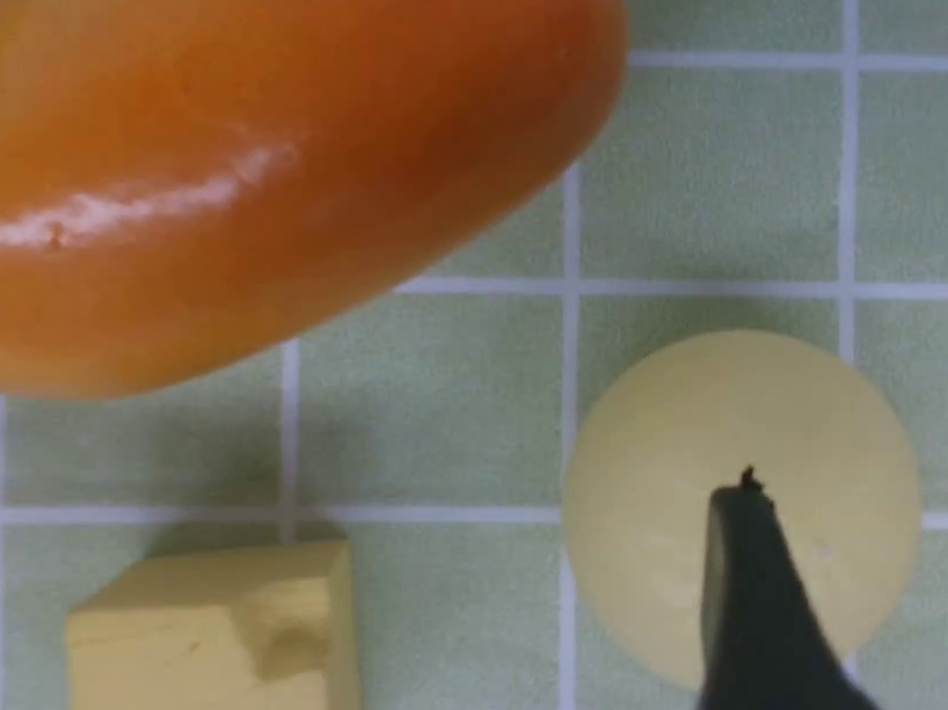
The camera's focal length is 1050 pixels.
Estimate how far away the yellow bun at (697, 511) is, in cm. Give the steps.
Real size: about 5.3 cm
Endpoints: (567, 541), (915, 463)
Size in pixels = sqrt((915 - 567)^2 + (541 - 463)^2) = 357 px
Distance = focal length * real size / size in pixels = 1050 * 5.3 / 357 = 15.6 cm
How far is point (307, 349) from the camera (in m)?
0.182
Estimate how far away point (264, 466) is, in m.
0.181
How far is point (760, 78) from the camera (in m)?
0.184
